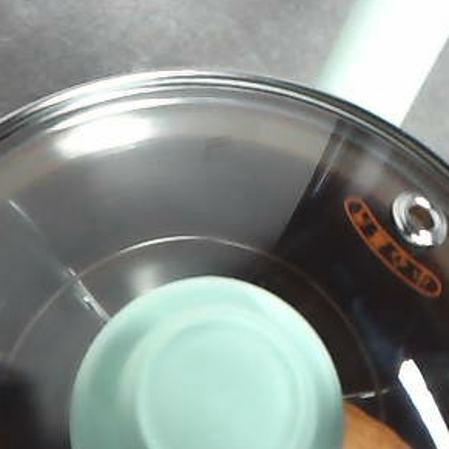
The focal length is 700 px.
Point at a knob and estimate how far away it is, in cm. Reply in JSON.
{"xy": [207, 417], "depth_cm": 10.3}
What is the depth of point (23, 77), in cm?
32.5
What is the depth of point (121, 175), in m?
0.177
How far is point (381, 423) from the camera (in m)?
0.164
